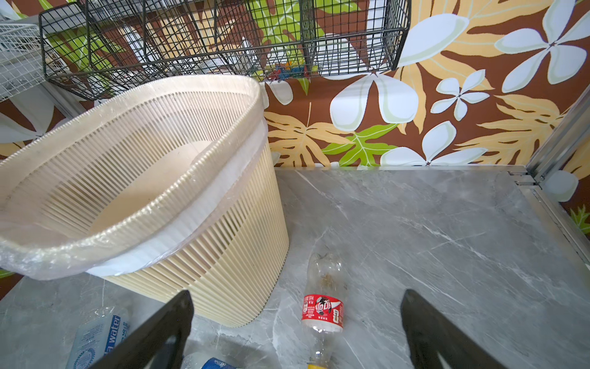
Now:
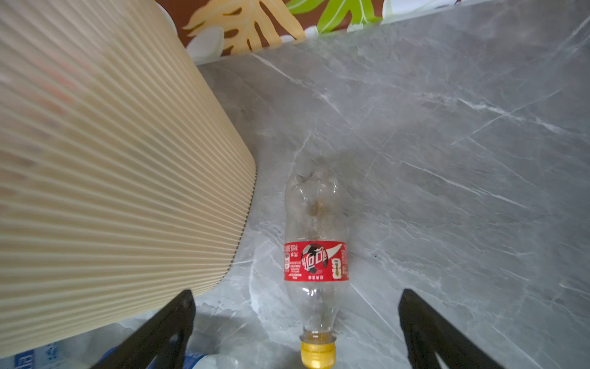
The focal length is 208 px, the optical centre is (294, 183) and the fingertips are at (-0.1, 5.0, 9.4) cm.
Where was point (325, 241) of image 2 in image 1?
[330, 296]
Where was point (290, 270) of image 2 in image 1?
[307, 312]
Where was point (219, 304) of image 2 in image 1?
[249, 337]
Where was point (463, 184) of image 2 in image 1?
[423, 281]
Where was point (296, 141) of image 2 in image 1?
[317, 232]
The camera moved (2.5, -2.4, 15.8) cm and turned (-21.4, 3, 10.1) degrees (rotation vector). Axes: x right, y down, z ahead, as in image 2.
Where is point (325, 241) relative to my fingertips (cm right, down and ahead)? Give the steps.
Same point in image 1: (330, 296)
Lens distortion: small, but non-square pixels can throw off triangulation
Estimated depth ≈ 18.3 cm
Right of the camera ≈ 2.7 cm
Down from the camera ≈ 4.8 cm
From the fingertips = (right, down, depth) − fingertips = (2.7, 4.8, 18.3) − (-0.1, 5.0, 9.4) = (2.8, -0.2, 8.9) cm
If I closed now, would that point be between the fingertips? no
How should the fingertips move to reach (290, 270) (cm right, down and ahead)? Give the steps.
Same point in image 1: (307, 312)
Lens distortion: small, but non-square pixels can throw off triangulation
Estimated depth ≈ 18.5 cm
Right of the camera ≈ -0.4 cm
Down from the camera ≈ 7.3 cm
From the fingertips = (right, down, depth) − fingertips = (-0.4, 7.3, 18.5) − (-0.1, 5.0, 9.4) = (-0.3, 2.3, 9.1) cm
If I closed now, would that point be between the fingertips? no
